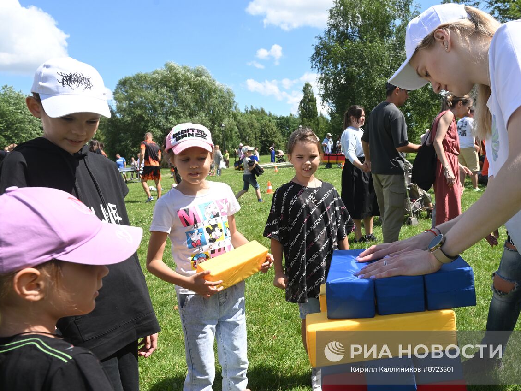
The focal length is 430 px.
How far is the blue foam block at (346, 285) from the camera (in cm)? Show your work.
Endpoints: (350, 249), (350, 318)
Real span ~ 27.9 cm
Span in the image = 318 - 249 = 69 px
Distance from the camera = focal length * real span / span in the image = 430 * 27.9 / 69 = 173.9 cm
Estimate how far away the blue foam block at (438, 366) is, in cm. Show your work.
Endpoints: (414, 367), (462, 366)
Real span ~ 20.4 cm
Span in the image = sqrt((462 - 414)**2 + (367 - 366)**2) = 48 px
Distance from the camera = focal length * real span / span in the image = 430 * 20.4 / 48 = 182.8 cm
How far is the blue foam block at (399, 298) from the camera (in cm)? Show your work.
Endpoints: (374, 295), (424, 295)
Real span ~ 20.0 cm
Span in the image = 424 - 374 = 50 px
Distance from the camera = focal length * real span / span in the image = 430 * 20.0 / 50 = 172.0 cm
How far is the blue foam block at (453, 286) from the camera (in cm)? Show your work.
Endpoints: (459, 256), (459, 307)
Real span ~ 20.5 cm
Span in the image = 307 - 256 = 51 px
Distance from the camera = focal length * real span / span in the image = 430 * 20.5 / 51 = 172.8 cm
